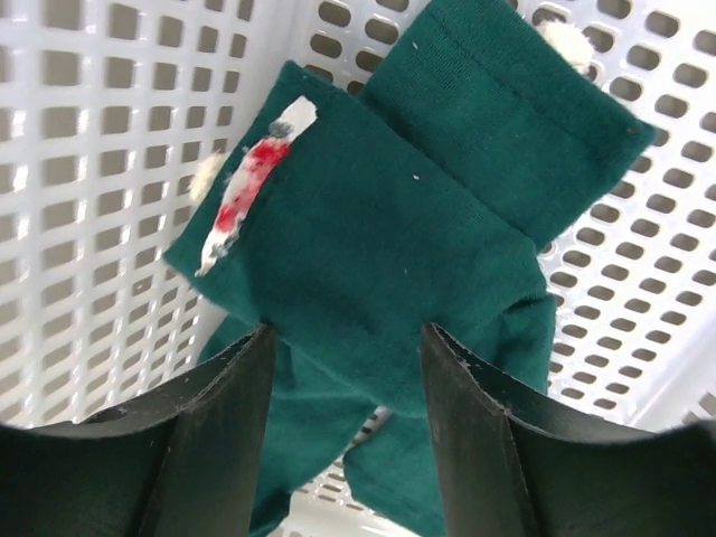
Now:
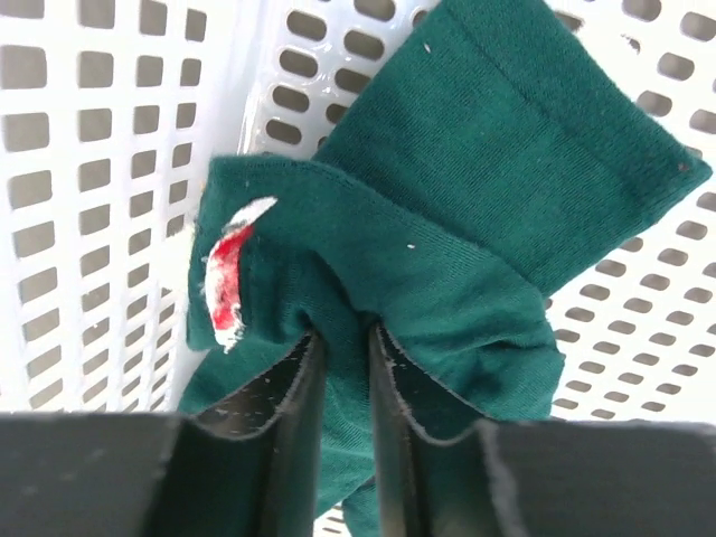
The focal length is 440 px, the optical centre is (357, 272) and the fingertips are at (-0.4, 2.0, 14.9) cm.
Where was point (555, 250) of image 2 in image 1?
[537, 213]
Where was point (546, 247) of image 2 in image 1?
[529, 212]
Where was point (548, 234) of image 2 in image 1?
[530, 200]
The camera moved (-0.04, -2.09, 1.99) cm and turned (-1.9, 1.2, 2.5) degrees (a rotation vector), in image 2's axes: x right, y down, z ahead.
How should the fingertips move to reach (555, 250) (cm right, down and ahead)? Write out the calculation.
In image 1: (537, 213)
Lens distortion: small
Without the rotation = (537, 213) rotated by (1.9, -1.2, -2.5) degrees = (524, 191)
Shift in y = 191 - 250 = -59 px
Pixels from centre = 191 - 272 = -81 px
Depth = (focal length * move down - pixels from centre * move ahead) / shift = (440 * (-2.09) - (-81) * 1.99) / (-59) = (-919.6 - (-161.19)) / (-59) = -758.41 / (-59) = 12.9 cm
Right of the camera = (x - centre x) * depth / focal length = (555 - 357) * 12.9 / 440 = 5.8 cm
Down from the camera = (y - centre y) * depth / focal length = (250 - 272) * 12.9 / 440 = -0.6 cm
From the fingertips = (right, down, depth) - fingertips = (5.8, -0.6, 12.9) - (-0.4, 2.0, 14.9) = (6.2, -2.6, -2.0) cm
Would closing now pinch that exact spot? no
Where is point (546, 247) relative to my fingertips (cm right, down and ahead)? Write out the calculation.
In image 1: (529, 212)
Lens distortion: small
Without the rotation = (529, 212) rotated by (1.9, -1.2, -2.5) degrees = (516, 190)
Shift in y = 190 - 247 = -57 px
Pixels from centre = 190 - 272 = -82 px
Depth = (focal length * move down - pixels from centre * move ahead) / shift = (440 * (-2.09) - (-82) * 1.99) / (-57) = (-919.6 - (-163.18)) / (-57) = -756.42 / (-57) = 13.3 cm
Right of the camera = (x - centre x) * depth / focal length = (546 - 357) * 13.3 / 440 = 5.7 cm
Down from the camera = (y - centre y) * depth / focal length = (247 - 272) * 13.3 / 440 = -0.8 cm
From the fingertips = (right, down, depth) - fingertips = (5.7, -0.8, 13.3) - (-0.4, 2.0, 14.9) = (6.1, -2.8, -1.6) cm
Would closing now pinch that exact spot? no
